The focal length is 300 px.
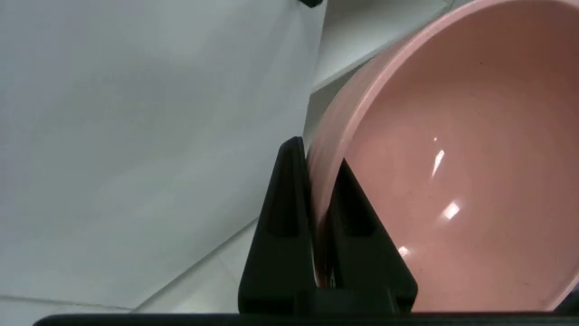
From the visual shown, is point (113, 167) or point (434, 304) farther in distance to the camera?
point (113, 167)

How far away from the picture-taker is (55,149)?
0.20 m

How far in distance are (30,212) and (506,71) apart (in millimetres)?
314

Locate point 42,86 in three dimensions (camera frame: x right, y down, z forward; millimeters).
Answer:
(-139, -46, 166)

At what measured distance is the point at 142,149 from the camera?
0.25 metres

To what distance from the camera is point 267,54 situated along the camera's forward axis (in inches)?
11.10

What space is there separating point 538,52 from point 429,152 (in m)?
0.06

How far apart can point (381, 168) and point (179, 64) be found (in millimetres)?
164

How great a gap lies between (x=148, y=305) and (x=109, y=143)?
42.1cm

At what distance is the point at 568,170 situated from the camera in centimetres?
14.6

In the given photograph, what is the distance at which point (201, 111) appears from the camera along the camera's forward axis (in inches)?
10.74

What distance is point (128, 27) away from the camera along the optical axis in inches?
6.95

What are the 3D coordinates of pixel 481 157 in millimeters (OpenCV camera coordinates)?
(108, -5, 164)

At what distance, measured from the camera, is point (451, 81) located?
142 millimetres

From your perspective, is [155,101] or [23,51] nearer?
[23,51]

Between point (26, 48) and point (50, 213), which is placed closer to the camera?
point (26, 48)

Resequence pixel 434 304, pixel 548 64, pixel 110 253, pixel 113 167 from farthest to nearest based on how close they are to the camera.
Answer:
pixel 110 253, pixel 113 167, pixel 434 304, pixel 548 64

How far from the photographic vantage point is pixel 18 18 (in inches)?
5.51

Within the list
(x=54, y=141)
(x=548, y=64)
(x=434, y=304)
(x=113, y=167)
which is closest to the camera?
(x=548, y=64)

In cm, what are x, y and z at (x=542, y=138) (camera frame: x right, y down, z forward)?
(12.9, -1.5, 14.8)

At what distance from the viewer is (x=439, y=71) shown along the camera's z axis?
136 millimetres

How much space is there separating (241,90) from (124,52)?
0.12m

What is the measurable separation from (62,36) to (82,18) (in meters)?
0.01
